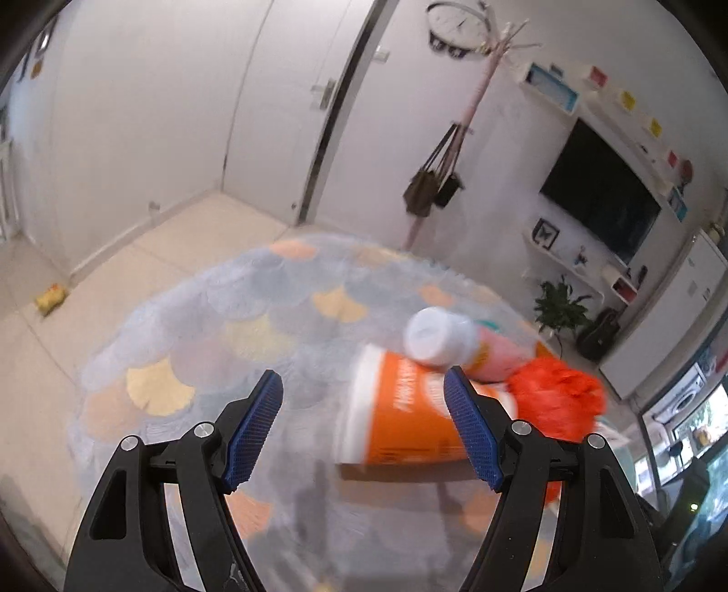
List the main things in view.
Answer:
gripper, patterned tabletop, orange and white package, white and pink container, crumpled red-orange bag, door, coat rack, bags, clock, TV, shelves, plant
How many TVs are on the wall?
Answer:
There is one TV on the wall.
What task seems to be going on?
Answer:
picking up or moving tabletop items
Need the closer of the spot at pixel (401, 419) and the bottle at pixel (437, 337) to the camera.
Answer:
The spot at pixel (401, 419) is closer.
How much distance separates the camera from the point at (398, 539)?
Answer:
Roughly 0.139 m from the viewpoint.
